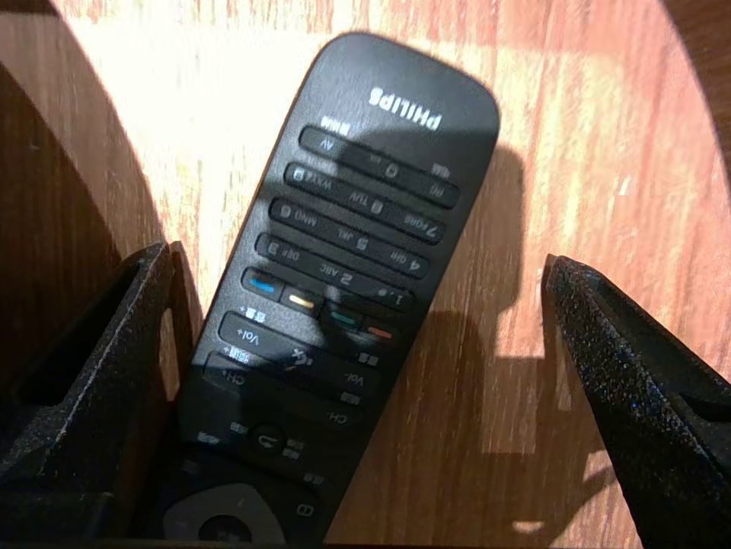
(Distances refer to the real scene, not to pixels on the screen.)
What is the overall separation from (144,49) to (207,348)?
74 millimetres

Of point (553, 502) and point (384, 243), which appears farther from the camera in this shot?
point (553, 502)

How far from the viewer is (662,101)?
132mm

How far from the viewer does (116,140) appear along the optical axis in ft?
0.393

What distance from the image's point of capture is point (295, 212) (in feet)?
0.365

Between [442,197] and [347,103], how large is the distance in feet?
0.097

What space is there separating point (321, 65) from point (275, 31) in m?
0.020

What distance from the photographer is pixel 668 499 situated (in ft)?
0.206

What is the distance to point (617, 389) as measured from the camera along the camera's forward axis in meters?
0.075

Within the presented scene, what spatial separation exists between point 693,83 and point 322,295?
10.8cm

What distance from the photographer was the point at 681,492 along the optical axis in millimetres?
61

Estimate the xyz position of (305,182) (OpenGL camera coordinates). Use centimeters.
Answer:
(-1.4, 2.1, -11.1)

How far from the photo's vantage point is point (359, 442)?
120mm

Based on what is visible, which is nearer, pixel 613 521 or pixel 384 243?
pixel 384 243

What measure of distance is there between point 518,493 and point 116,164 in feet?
0.469

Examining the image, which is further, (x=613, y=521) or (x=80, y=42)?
(x=613, y=521)

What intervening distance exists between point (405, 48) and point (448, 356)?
0.254ft

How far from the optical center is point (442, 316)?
0.134 metres

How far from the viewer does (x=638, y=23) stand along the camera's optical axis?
5.02 inches

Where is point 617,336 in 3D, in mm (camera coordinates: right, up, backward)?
(37, -9, -76)

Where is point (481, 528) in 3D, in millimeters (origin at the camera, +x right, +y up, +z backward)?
(34, -74, -147)
